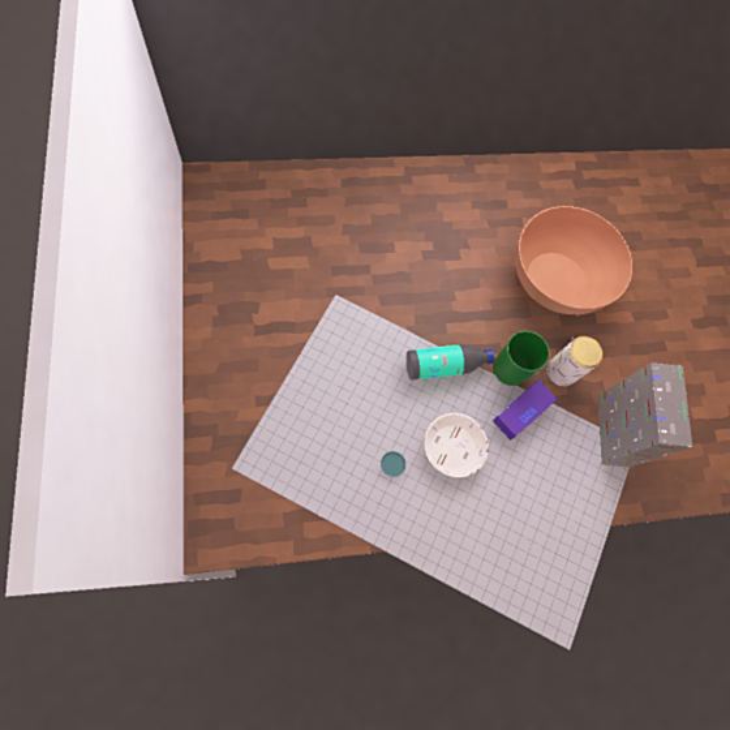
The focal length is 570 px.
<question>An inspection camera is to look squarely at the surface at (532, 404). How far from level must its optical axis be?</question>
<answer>90 deg.</answer>
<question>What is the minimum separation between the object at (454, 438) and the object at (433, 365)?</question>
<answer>7.7cm.</answer>
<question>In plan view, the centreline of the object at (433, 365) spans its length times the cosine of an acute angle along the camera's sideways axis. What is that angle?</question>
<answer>8 deg.</answer>
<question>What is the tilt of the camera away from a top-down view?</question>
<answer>21 deg.</answer>
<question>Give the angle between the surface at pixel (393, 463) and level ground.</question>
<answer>0 deg.</answer>
